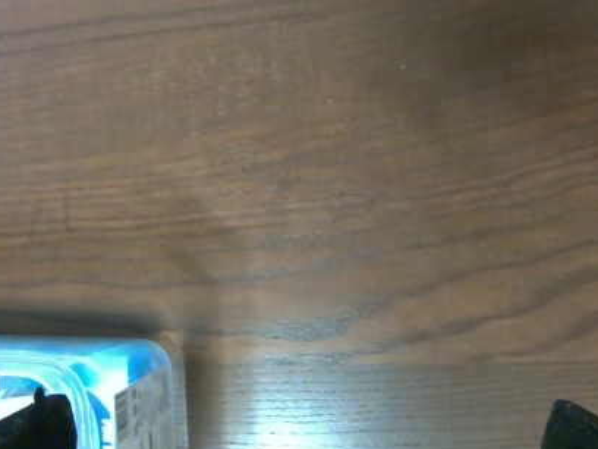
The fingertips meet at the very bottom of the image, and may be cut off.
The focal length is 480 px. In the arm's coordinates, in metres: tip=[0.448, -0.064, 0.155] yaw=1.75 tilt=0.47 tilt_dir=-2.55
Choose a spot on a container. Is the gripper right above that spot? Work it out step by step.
Container: pixel (85, 369)
Where the gripper would land: (370, 326)
Gap right in the image ≈ -0.126 m
Gap up in the image ≈ -0.015 m
Image right, in the arm's axes = (cos(yaw), sin(yaw)) = (cos(1.75), sin(1.75)) = (-0.178, 0.984)
Image up, in the arm's axes = (-sin(yaw), cos(yaw)) = (-0.984, -0.178)
Move = gap right × image right + gap up × image up = -0.126 × (-0.178, 0.984) + (-0.015) × (-0.984, -0.178) = (0.037, -0.121) m
New position = tip + move = (0.448, -0.064) + (0.037, -0.121) = (0.485, -0.185) m
Distance to move = √(0.037² + (-0.121)²) = 0.127 m
Lined up (within 0.02 m)? 0.127 ≥ 0.02, so no
